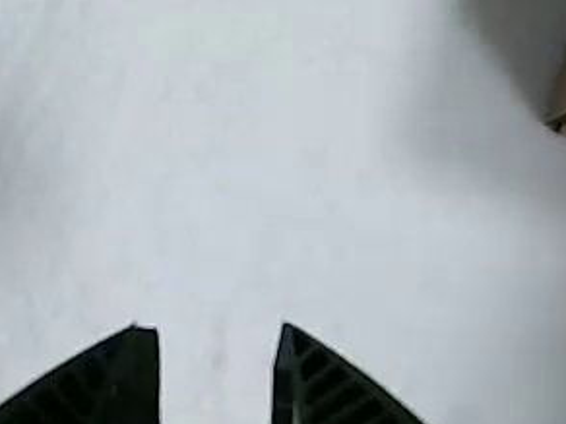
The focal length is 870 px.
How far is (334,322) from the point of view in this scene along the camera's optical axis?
205mm

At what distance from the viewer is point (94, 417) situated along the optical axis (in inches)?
4.17

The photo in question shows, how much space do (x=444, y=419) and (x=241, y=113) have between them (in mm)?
86

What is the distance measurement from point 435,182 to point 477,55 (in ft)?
0.115

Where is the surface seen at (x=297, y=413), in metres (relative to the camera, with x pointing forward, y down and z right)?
(0.110, 0.025, 0.002)

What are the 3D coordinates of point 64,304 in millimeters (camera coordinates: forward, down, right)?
(193, 21, -49)

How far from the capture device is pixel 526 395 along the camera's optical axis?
0.690ft

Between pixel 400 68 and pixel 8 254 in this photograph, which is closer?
pixel 8 254

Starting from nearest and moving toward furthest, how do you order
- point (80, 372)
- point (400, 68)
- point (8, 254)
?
1. point (80, 372)
2. point (8, 254)
3. point (400, 68)

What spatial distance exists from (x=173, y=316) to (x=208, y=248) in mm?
18

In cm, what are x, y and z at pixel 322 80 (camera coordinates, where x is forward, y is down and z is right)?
(21.6, -3.2, 1.0)

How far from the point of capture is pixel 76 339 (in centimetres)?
19.2

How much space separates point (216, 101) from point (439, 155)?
5.6 centimetres

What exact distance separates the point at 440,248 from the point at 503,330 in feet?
0.078

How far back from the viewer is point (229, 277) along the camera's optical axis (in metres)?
0.202

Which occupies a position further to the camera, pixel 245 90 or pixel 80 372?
pixel 245 90

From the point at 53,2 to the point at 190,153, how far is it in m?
0.049

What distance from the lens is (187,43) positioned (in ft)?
0.691

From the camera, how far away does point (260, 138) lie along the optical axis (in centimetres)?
21.0

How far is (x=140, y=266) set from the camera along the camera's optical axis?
198 mm

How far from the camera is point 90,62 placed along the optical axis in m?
0.205

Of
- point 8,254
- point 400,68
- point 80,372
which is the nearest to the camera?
point 80,372

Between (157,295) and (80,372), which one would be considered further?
(157,295)
